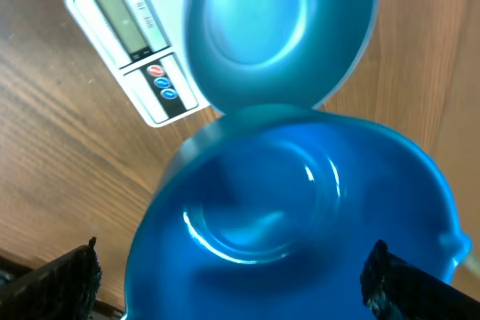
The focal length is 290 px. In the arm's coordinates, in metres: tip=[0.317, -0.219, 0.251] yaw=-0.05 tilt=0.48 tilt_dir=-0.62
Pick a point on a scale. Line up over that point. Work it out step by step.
Scale: pixel (132, 28)
Where the gripper would land: (131, 40)
Gap right in the image ≈ 0.002 m
Gap up in the image ≈ 0.010 m
Image right, in the arm's axes = (cos(yaw), sin(yaw)) = (cos(-0.05), sin(-0.05)) = (0.999, -0.050)
Image up, in the arm's axes = (-sin(yaw), cos(yaw)) = (0.050, 0.999)
Move = gap right × image right + gap up × image up = 0.002 × (0.999, -0.050) + 0.010 × (0.050, 0.999) = (0.002, 0.010) m
Goal = tip + move = (0.317, -0.219) + (0.002, 0.010) = (0.319, -0.209) m
Distance to move = √(0.002² + 0.010²) = 0.010 m
Lined up before the move (within 0.02 m)? 0.010 < 0.02, so yes
